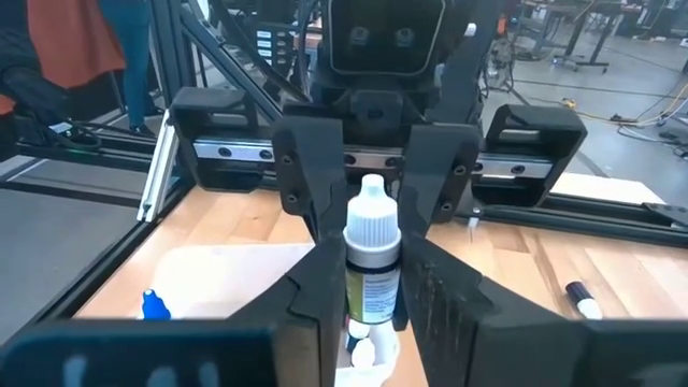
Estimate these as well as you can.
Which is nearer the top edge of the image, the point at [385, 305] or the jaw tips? The jaw tips.
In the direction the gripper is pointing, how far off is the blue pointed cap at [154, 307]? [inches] 2.8 in.
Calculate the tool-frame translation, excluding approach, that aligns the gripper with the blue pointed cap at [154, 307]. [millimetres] Left 122 mm / down 80 mm.
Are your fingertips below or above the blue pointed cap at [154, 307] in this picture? Above.
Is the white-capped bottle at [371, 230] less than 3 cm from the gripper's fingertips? Yes.
